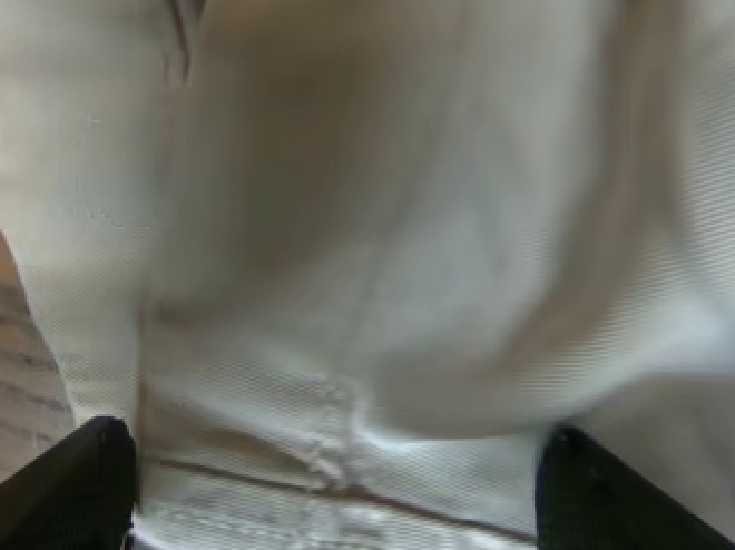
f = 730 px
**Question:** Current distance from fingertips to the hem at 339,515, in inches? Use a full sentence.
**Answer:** Measured from the fingertips, the hem at 339,515 is 0.4 in away.

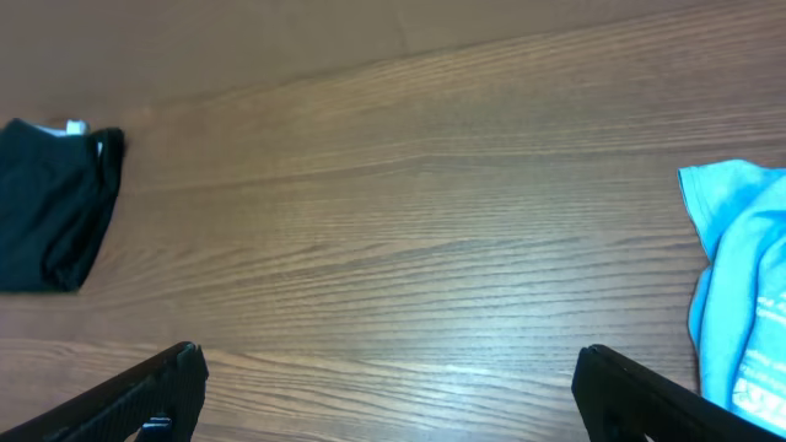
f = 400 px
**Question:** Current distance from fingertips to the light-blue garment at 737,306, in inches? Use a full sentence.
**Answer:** Measured from the fingertips, the light-blue garment at 737,306 is 12.6 in away.

